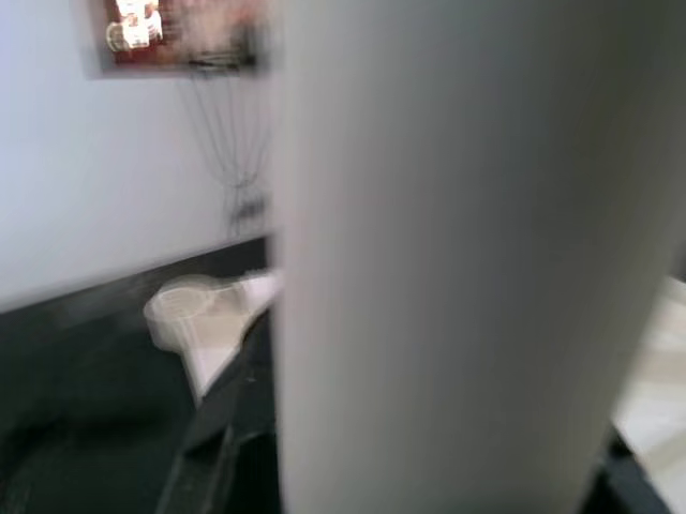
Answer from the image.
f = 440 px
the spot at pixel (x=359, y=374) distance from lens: 2.5 inches
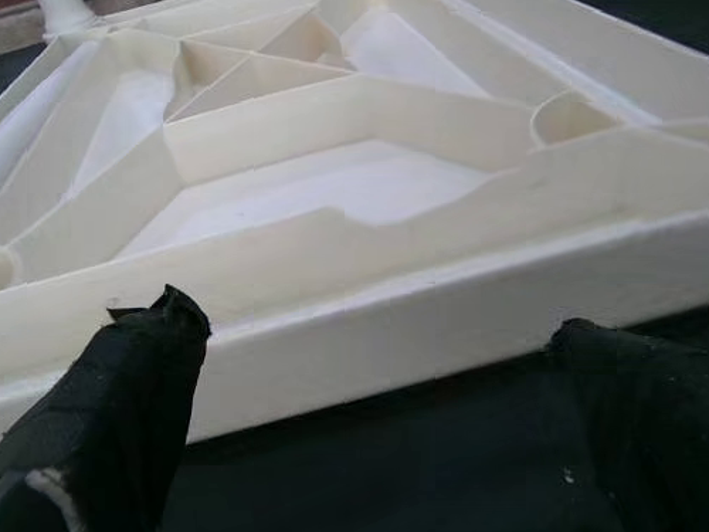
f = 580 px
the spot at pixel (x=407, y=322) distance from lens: 5.3 inches
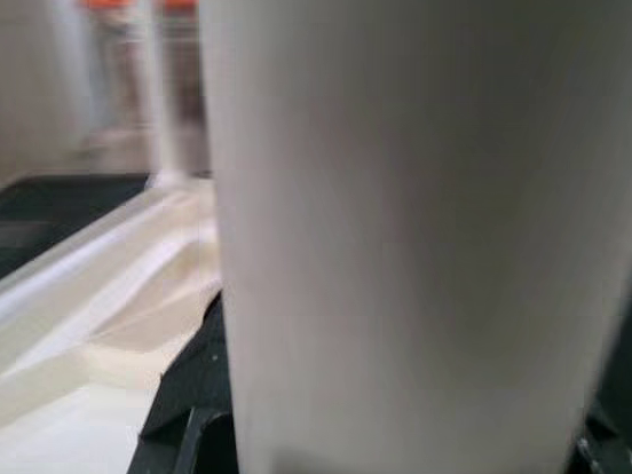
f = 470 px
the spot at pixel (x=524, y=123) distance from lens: 1.7 inches
